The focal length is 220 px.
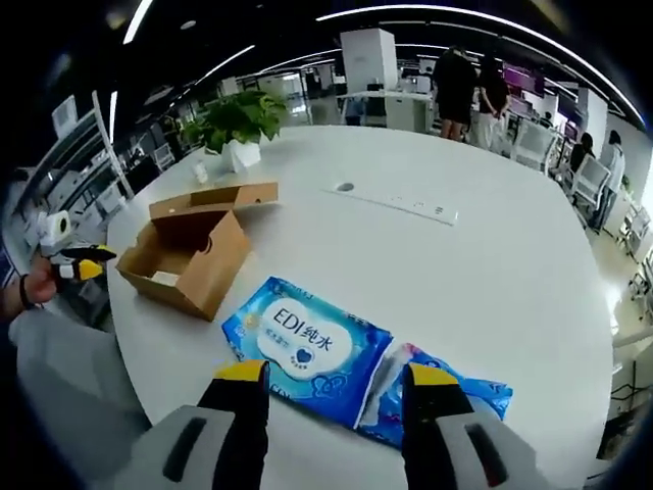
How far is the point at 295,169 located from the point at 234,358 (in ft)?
1.755

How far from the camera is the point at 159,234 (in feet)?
1.318

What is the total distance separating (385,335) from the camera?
200 mm

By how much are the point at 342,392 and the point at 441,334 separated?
5.44 inches

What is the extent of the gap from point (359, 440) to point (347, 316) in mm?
136

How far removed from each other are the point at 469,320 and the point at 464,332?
0.020 m

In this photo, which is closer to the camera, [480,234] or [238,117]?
[480,234]

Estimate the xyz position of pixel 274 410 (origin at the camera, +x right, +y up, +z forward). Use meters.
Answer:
(-0.066, -0.163, 0.191)

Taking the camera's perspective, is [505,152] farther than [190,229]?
Yes

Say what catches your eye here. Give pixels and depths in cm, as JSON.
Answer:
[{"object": "white table", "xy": [490, 265], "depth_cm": 28.1}, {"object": "soft blue wipes pack", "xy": [306, 348], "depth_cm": 20.3}]

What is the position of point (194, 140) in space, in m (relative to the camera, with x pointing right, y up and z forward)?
(-0.480, 0.419, 0.531)

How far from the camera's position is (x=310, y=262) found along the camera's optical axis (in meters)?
0.333

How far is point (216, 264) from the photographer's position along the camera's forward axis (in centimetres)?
28.6

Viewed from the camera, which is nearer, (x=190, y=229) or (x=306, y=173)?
(x=190, y=229)

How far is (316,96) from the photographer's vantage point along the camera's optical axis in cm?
441.7

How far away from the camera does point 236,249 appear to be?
0.328 m

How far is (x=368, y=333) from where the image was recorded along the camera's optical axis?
20.7cm

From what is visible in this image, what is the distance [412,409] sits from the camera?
0.223 feet
